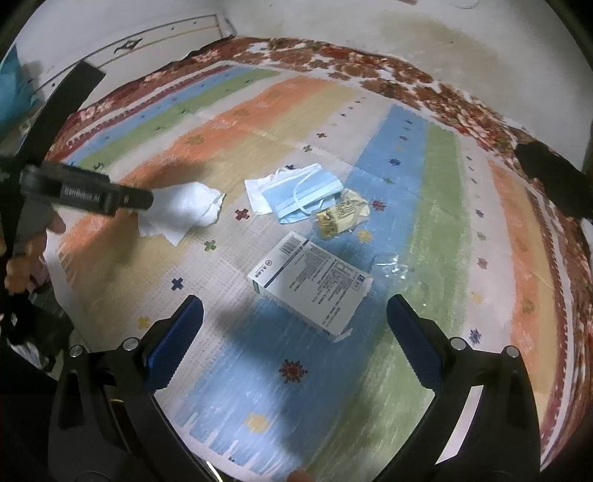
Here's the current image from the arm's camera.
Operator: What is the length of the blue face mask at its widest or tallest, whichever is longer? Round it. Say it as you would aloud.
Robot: Four inches
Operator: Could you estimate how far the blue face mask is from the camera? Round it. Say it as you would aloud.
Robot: Eleven inches
